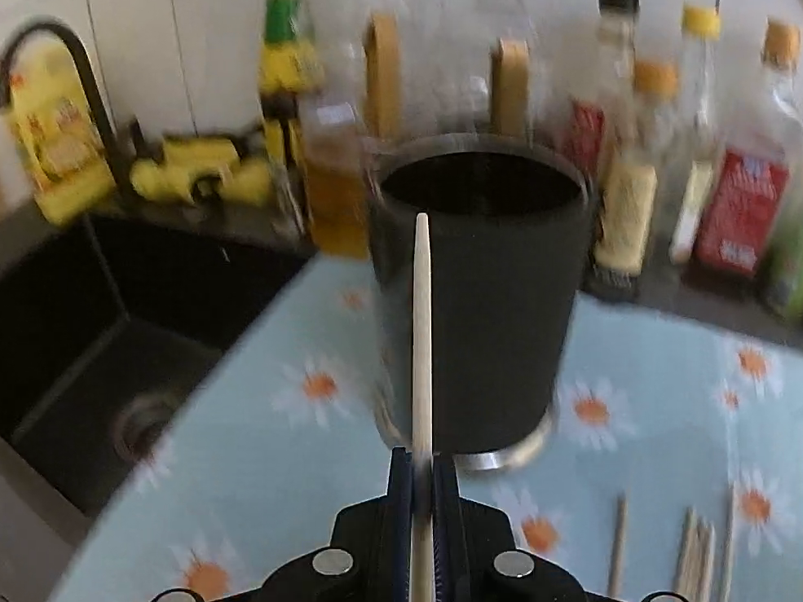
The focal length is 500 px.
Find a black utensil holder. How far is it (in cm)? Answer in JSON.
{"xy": [477, 298], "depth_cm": 20.9}
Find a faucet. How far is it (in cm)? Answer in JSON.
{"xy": [92, 85], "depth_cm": 45.0}
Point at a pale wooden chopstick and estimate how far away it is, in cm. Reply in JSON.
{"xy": [421, 332], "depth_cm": 14.3}
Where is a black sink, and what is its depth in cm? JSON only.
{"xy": [92, 332], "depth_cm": 62.3}
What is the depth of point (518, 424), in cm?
28.0
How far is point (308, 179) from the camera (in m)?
0.414
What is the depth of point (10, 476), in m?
0.275
